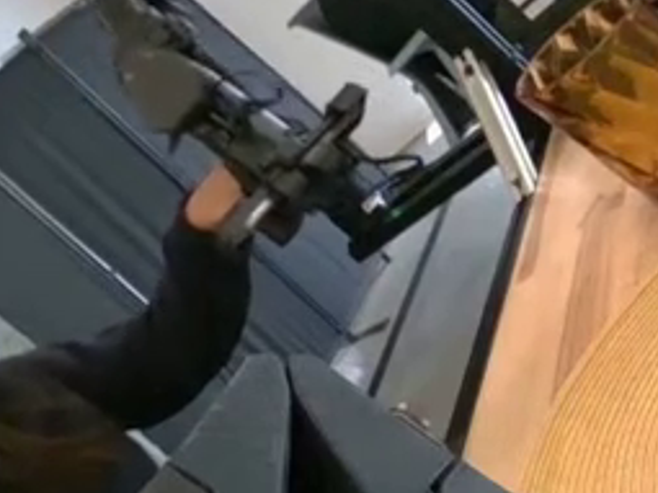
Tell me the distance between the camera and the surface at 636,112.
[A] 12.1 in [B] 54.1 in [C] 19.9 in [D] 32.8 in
C
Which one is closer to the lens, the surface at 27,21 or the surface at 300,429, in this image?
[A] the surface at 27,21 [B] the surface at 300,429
B
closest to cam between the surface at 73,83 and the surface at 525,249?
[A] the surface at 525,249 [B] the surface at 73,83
A
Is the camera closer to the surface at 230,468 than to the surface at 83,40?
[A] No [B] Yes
B
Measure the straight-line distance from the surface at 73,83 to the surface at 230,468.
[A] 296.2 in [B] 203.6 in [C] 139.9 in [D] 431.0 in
C
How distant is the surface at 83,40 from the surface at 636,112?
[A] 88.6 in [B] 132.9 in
B
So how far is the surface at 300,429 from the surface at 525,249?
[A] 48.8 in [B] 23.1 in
B
